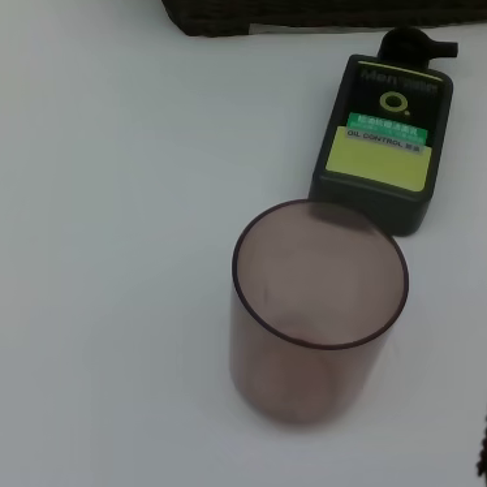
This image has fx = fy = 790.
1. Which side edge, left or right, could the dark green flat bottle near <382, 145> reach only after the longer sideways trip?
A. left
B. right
A.
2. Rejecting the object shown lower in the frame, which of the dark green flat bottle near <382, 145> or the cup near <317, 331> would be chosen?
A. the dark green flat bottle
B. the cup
A.
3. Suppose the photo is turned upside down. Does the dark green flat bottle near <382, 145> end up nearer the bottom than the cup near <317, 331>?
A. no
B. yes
B.
